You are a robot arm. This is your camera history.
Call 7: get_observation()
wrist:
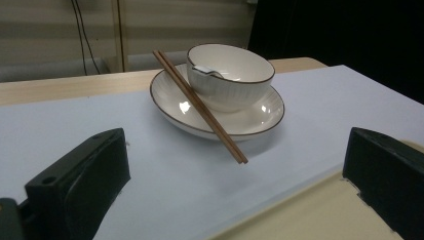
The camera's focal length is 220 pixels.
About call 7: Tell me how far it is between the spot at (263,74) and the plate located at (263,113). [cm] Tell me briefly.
I'd say 5.3 cm.
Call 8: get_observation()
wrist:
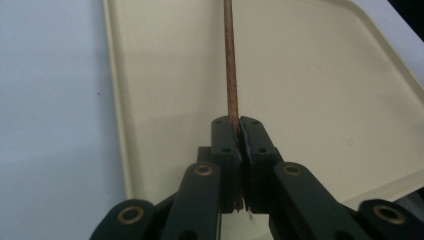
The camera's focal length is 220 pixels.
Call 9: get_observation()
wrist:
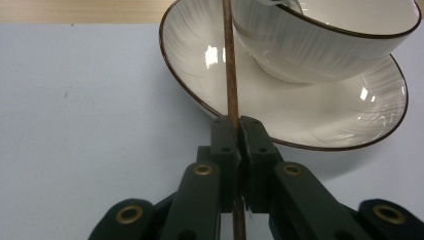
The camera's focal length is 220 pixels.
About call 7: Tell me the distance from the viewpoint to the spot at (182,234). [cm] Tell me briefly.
Maybe 17.7 cm.
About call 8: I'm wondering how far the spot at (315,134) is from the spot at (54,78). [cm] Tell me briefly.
Estimated: 18.6 cm.
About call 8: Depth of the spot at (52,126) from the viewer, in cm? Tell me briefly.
10.9 cm, roughly.
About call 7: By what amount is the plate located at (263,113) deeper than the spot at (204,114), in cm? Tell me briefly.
Looks like 6.4 cm.
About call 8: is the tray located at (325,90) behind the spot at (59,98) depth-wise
Yes.
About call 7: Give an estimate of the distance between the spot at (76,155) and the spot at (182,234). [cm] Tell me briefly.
Straight line: 13.6 cm.
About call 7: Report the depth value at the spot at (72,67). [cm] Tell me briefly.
Looks like 122.4 cm.
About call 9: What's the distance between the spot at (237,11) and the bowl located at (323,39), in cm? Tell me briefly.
~5.4 cm
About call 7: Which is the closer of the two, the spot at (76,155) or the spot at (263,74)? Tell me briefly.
The spot at (76,155) is nearer.
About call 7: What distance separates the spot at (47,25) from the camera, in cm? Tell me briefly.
108.4 cm.
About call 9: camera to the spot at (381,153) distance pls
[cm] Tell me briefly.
I'd say 15.8 cm.
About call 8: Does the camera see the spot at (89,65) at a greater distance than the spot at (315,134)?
No.
